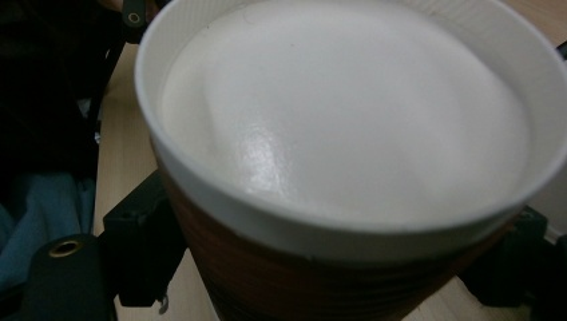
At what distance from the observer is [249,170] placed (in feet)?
0.210

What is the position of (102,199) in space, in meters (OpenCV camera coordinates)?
(-0.169, 0.037, 0.270)

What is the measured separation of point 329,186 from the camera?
0.063 meters

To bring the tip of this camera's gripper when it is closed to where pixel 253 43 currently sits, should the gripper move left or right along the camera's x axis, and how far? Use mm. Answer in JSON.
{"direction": "left", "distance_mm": 17}

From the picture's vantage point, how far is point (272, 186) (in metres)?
0.062

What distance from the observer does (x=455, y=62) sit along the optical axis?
0.080 metres

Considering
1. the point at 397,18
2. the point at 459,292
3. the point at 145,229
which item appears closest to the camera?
the point at 145,229

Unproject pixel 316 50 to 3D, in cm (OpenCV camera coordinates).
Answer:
(0.9, -3.1, 8.1)

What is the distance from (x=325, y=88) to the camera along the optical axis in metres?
0.075

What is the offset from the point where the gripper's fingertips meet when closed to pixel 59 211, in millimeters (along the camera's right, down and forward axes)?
(-195, 37, 128)

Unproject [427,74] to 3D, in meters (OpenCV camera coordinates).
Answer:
(0.039, -0.023, 0.078)

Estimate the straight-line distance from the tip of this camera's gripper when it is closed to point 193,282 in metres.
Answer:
0.152

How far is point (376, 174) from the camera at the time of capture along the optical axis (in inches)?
2.55

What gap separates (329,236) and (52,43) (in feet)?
1.098

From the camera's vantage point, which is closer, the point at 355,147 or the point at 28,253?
the point at 355,147

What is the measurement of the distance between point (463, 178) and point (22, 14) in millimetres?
338

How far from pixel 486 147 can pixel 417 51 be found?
0.032 meters

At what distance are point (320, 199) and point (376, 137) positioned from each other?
0.022 m

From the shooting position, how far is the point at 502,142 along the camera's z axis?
69 mm

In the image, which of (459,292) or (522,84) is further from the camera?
(459,292)

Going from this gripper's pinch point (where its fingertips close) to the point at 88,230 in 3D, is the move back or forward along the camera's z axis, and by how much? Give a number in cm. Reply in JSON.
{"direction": "forward", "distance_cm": 14.0}

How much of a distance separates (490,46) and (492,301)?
0.219 ft

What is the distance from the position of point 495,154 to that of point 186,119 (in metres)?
0.073

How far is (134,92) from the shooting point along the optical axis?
358mm

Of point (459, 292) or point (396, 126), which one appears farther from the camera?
point (459, 292)

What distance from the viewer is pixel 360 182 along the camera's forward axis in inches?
2.51

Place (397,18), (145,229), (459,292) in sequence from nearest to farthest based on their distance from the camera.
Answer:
(145,229), (397,18), (459,292)
